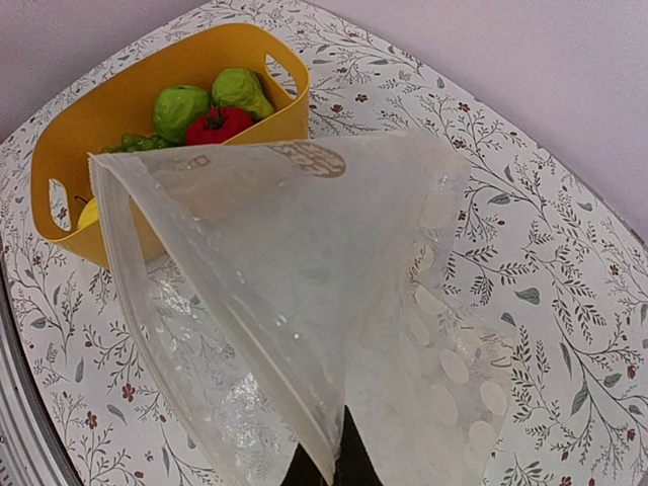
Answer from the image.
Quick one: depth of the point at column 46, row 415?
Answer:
Maybe 27.5 cm.
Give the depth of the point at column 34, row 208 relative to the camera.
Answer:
It's about 25.8 cm away.
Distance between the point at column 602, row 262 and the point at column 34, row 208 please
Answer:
~63.5 cm
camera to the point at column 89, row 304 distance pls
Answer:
33.3 cm.
